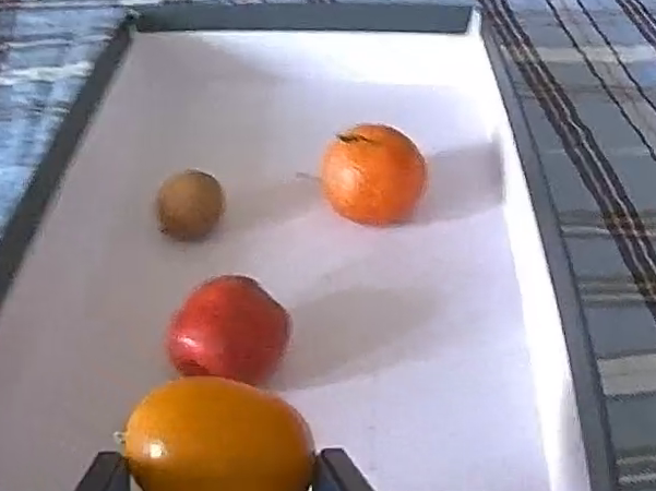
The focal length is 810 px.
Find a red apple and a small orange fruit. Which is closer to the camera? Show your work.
Red apple: pixel (230, 327), depth ≈ 22.6 cm
Small orange fruit: pixel (376, 170), depth ≈ 27.9 cm
Comparison: 22.6 < 27.9
Answer: red apple
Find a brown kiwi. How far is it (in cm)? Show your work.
Position in the image: (188, 204)
Edge pixels: (189, 169), (189, 240)
Size in pixels = 240 - 169 = 71 px
Physical size ≈ 2.6 cm
Depth = focal length · physical size / size in pixels = 810 · 2.6 / 71 = 29.7 cm
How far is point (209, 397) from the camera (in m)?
0.141
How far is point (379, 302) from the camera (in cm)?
26.8
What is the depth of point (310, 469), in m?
0.138
